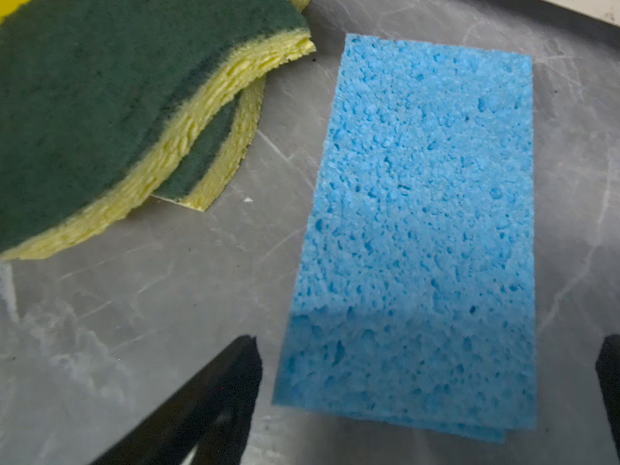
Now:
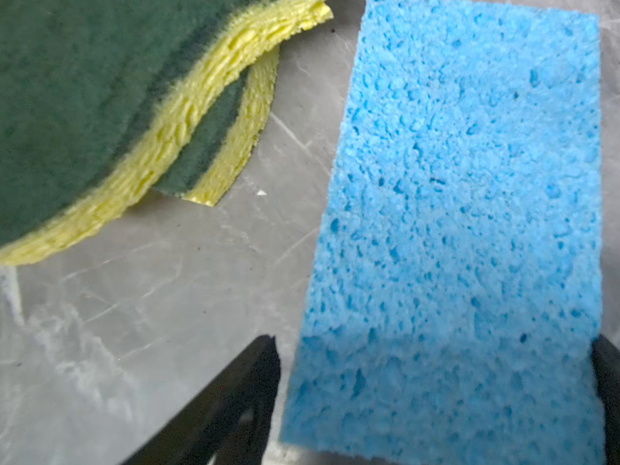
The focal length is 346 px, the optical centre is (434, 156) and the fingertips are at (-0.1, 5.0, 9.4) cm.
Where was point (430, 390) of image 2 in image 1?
[397, 354]
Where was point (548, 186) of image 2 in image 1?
[492, 189]
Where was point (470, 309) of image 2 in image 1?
[430, 289]
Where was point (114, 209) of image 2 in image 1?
[120, 211]
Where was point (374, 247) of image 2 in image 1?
[352, 241]
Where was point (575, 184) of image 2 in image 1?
[513, 187]
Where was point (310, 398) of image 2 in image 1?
[298, 366]
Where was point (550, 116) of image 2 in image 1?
[493, 134]
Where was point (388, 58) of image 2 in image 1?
[363, 88]
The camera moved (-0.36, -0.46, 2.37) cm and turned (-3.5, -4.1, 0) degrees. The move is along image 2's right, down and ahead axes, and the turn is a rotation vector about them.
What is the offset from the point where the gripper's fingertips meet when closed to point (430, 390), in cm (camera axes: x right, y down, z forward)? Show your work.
In image 1: (397, 354)
Lens distortion: small
Corrected for the turn = (397, 354) rotated by (3.5, 4.1, 0) degrees = (423, 326)
Disparity in y = 326 - 390 = -64 px
Pixels from centre = 326 - 156 = 170 px
Depth = (focal length * move down - pixels from centre * move ahead) / disparity = (346 * (-0.46) - 170 * 2.37) / (-64) = (-159.16 - 402.9) / (-64) = -562.06 / (-64) = 8.8 cm
Right of the camera ≈ -0.1 cm
Down from the camera ≈ 5.6 cm
From the fingertips = (right, down, depth) - fingertips = (-0.1, 5.6, 8.8) - (-0.1, 5.0, 9.4) = (0.0, 0.6, -0.6) cm
Would closing now pinch that exact spot? yes
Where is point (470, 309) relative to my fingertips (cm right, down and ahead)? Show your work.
In image 1: (430, 289)
Lens distortion: small
Corrected for the turn = (430, 289) rotated by (3.5, 4.1, 0) degrees = (455, 265)
Disparity in y = 265 - 309 = -44 px
Pixels from centre = 265 - 156 = 109 px
Depth = (focal length * move down - pixels from centre * move ahead) / disparity = (346 * (-0.46) - 109 * 2.37) / (-44) = (-159.16 - 258.33) / (-44) = -417.49 / (-44) = 9.5 cm
Right of the camera ≈ 1.0 cm
Down from the camera ≈ 3.9 cm
From the fingertips = (right, down, depth) - fingertips = (1.0, 3.9, 9.5) - (-0.1, 5.0, 9.4) = (1.1, -1.1, 0.1) cm
Would closing now pinch that exact spot? maybe
